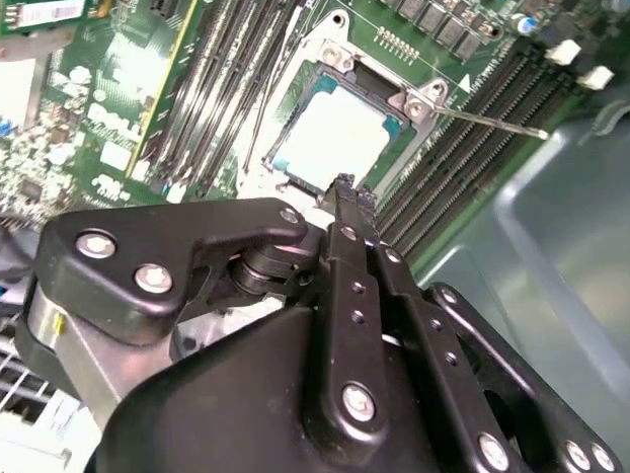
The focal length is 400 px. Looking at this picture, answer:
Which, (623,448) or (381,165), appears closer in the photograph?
(623,448)

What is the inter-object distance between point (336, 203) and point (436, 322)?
65 millimetres

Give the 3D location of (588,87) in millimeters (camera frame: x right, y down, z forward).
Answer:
(121, -66, 176)

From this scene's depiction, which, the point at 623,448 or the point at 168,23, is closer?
the point at 623,448

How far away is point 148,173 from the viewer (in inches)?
7.85

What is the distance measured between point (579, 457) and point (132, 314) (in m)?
0.089

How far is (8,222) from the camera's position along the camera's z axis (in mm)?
235

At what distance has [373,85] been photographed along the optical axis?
0.617ft

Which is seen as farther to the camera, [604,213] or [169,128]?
[169,128]

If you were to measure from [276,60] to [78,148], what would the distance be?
4.55 inches

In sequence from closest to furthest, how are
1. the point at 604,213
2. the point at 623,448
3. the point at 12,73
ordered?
the point at 623,448 → the point at 604,213 → the point at 12,73

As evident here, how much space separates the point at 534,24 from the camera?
6.65 inches

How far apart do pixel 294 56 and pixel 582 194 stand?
14.1cm

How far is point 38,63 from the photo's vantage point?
18.1 cm

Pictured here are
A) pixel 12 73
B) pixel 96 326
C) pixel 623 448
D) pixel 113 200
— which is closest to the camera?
pixel 96 326

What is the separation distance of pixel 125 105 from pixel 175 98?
0.031 metres

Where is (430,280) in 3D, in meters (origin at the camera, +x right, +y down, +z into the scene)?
(0.069, 0.026, 0.239)

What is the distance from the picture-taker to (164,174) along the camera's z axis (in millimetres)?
203

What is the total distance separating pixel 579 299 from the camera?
0.151 m

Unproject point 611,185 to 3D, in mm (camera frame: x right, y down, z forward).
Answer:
(120, -21, 162)

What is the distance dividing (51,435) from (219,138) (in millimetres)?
192

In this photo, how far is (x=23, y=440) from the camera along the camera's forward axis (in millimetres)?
222

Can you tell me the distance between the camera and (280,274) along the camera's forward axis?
111 millimetres
